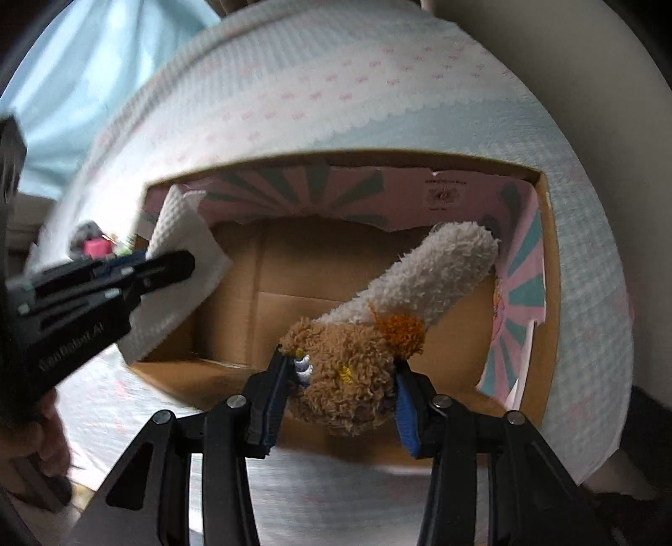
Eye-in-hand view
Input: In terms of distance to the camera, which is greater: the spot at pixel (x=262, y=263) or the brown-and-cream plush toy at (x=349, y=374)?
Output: The spot at pixel (x=262, y=263)
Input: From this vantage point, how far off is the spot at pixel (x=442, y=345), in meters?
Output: Approximately 0.188 m
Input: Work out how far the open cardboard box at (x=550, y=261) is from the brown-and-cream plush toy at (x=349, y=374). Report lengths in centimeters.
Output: Approximately 12.2 cm
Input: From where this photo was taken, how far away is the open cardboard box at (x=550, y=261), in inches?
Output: Approximately 4.1 in
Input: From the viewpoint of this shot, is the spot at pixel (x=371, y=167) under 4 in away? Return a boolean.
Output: False
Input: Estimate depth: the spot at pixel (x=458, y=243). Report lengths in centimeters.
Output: Approximately 9.5 cm
